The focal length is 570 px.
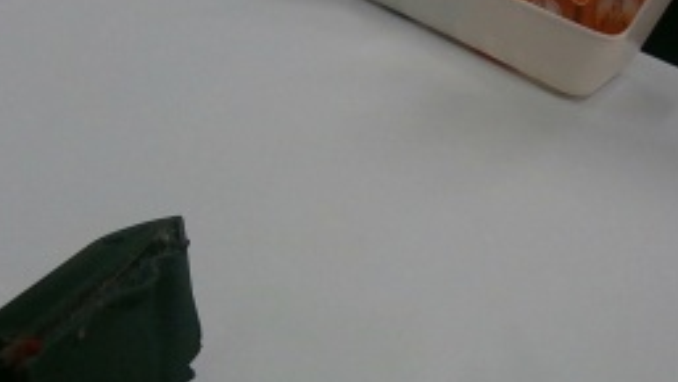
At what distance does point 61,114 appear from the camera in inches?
10.77

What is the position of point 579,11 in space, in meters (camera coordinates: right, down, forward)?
(0.162, -0.121, 0.375)

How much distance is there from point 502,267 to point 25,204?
0.19m

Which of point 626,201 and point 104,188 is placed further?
point 626,201

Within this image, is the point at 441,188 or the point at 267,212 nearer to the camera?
the point at 267,212

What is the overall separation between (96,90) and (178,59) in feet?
0.18

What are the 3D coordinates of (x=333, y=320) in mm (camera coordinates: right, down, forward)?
(-1, 46, 203)

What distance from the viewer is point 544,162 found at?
320 mm

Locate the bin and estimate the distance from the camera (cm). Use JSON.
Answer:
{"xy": [513, 19], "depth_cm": 39.0}

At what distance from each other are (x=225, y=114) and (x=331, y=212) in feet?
0.28

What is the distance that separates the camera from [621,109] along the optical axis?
402 millimetres

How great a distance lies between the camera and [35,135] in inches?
10.15

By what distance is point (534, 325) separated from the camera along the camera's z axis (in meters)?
0.21

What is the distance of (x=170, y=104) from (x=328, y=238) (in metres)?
0.12

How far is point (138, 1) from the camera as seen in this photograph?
1.268 ft

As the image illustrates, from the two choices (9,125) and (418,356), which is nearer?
(418,356)

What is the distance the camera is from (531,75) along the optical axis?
403mm

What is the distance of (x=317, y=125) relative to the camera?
0.31 meters
